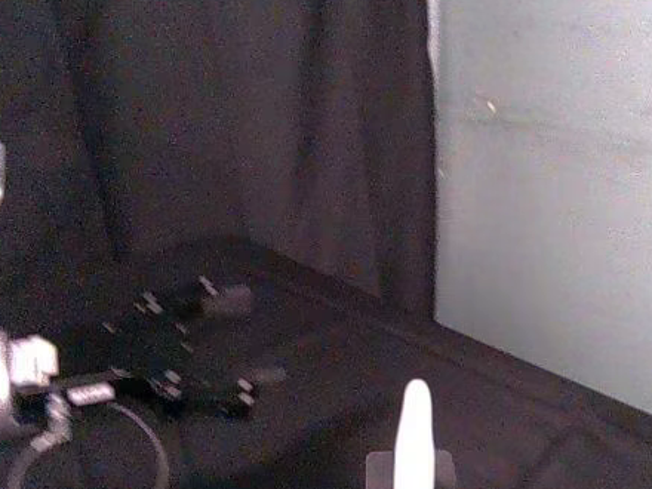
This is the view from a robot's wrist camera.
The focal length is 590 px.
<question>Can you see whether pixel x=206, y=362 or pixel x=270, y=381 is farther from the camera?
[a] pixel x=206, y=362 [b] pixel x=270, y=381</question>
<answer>[a]</answer>
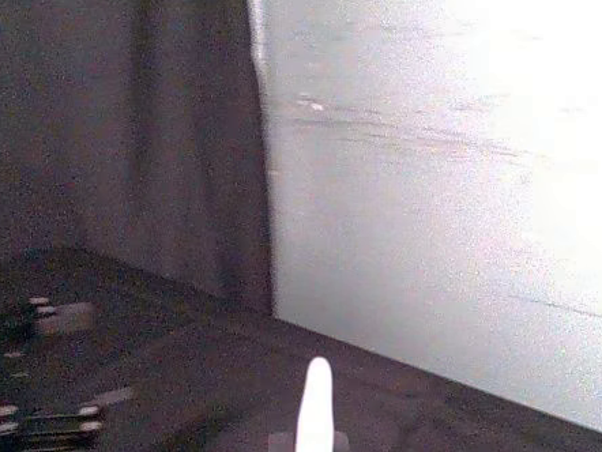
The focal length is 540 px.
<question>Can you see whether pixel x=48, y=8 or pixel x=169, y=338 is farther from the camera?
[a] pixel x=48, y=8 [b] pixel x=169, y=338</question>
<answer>[a]</answer>
